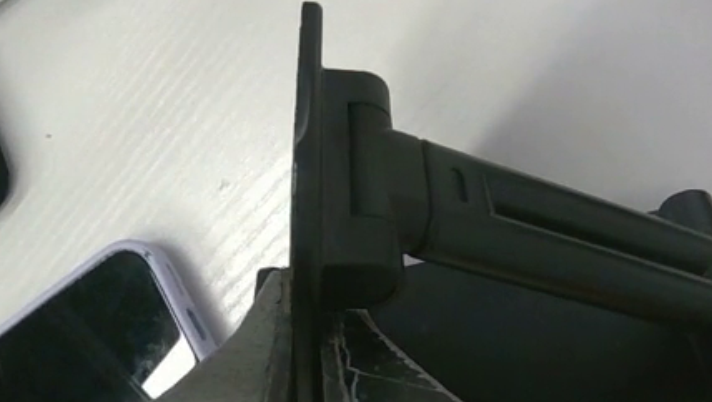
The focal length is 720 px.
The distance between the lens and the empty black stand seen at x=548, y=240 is 13.3 centimeters.
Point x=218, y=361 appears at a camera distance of 9.4 centimeters.
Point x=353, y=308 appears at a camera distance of 11.7 centimeters.
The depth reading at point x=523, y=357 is 19.4 centimeters.
